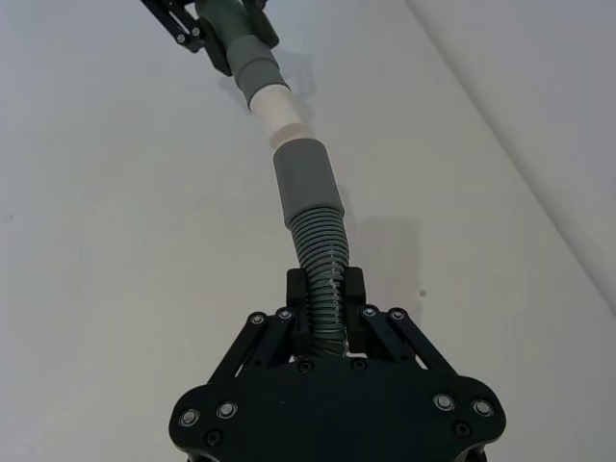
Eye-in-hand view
Along the viewing direction, how far away is pixel (x=491, y=296)?
A: 20.4 cm B: 43.6 cm C: 29.8 cm D: 63.6 cm
C
Say the depth of pixel (x=320, y=363).
A: 12.0 cm B: 7.2 cm
A
Does pixel (x=535, y=240) or pixel (x=312, y=40) sit farther from the camera?
A: pixel (x=535, y=240) B: pixel (x=312, y=40)
B
Pixel (x=458, y=298) is how far from the camera?
A: 62.1 cm B: 274.1 cm C: 130.4 cm D: 29.5 cm
D
Tell me how far into the scene pixel (x=464, y=323) sits, measured from the camera.
A: 28.6 cm B: 17.9 cm
A
Let me check the distance from pixel (x=458, y=298) to pixel (x=320, y=363).
A: 30.2 cm B: 43.7 cm C: 20.9 cm D: 63.3 cm
C
Give me the depth of pixel (x=324, y=218).
A: 17.6 cm B: 11.9 cm C: 8.0 cm
A
Measure how far pixel (x=324, y=218) and pixel (x=312, y=40) are from each other.
A: 117.8 cm B: 32.4 cm C: 61.8 cm D: 224.5 cm
B
